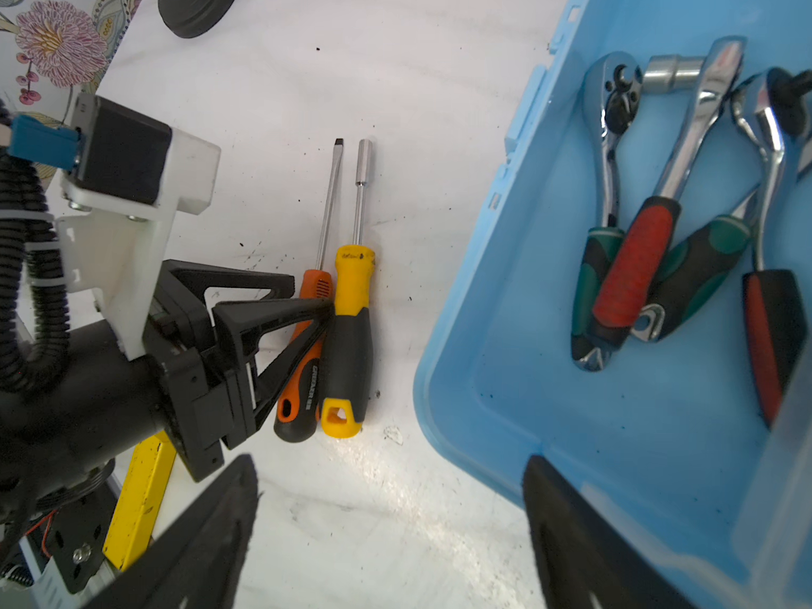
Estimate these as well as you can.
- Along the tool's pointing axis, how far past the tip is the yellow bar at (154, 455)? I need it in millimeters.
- 124 millimeters.
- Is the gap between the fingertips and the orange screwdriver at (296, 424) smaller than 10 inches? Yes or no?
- Yes.
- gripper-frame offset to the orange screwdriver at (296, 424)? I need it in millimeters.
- Left: 52 millimeters, down: 83 millimeters and forward: 92 millimeters.
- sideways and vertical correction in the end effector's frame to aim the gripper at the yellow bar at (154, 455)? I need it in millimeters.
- Left: 173 millimeters and down: 148 millimeters.
